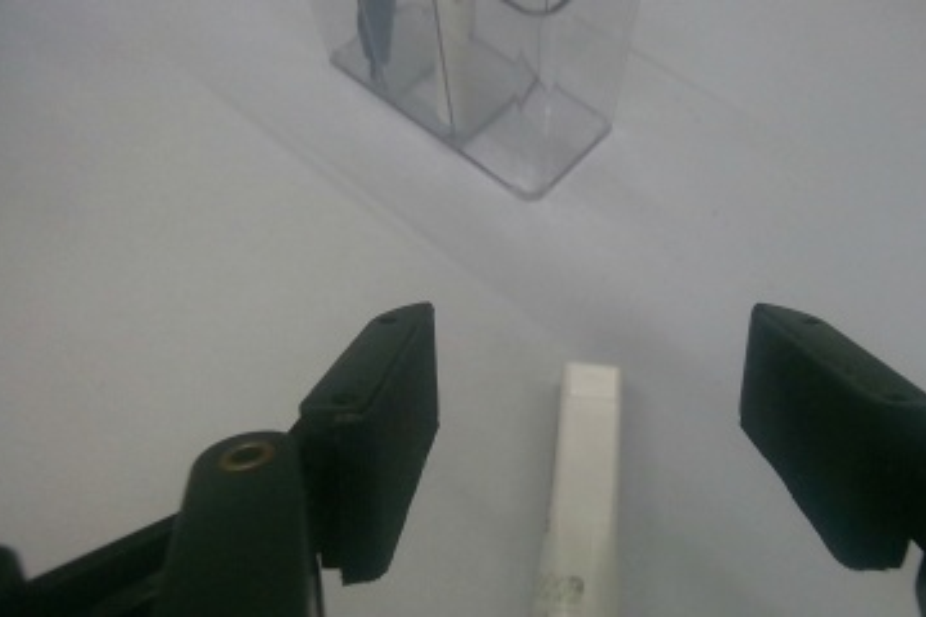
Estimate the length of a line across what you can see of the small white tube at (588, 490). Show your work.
True span ≈ 1.9 cm
Endpoints: (554, 489), (618, 491)
Span in pixels = √((618 - 554)² + (491 - 489)²) = 64 px
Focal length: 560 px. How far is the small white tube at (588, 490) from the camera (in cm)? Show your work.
Depth = focal length · true span / span in pixels = 560 · 1.9 / 64 = 16.6 cm
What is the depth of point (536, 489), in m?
0.182
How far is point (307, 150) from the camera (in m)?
0.239
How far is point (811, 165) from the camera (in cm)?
24.5
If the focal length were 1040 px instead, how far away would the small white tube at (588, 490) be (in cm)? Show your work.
Depth = focal length · true span / span in pixels = 1040 · 1.9 / 64 = 30.9 cm
